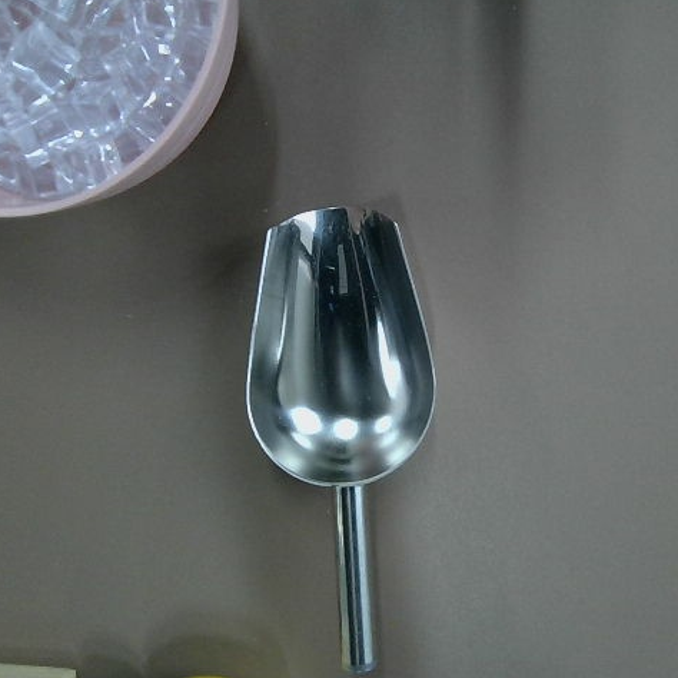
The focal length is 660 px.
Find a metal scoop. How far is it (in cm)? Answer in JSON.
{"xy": [339, 399], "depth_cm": 34.3}
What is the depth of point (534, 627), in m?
0.39
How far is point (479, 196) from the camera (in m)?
0.36
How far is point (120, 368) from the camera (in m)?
0.38
